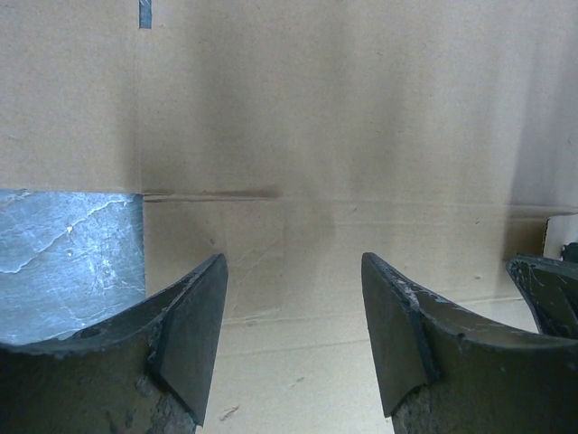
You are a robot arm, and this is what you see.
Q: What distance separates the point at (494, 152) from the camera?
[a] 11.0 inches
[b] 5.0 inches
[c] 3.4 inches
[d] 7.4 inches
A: [d]
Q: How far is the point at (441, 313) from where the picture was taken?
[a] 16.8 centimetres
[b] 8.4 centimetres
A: [b]
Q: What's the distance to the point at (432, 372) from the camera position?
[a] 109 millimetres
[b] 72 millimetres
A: [b]
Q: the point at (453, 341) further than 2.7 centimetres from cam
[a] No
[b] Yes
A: [b]
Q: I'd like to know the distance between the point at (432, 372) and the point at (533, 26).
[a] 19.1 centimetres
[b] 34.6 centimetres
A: [a]
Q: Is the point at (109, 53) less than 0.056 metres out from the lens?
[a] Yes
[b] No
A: [b]
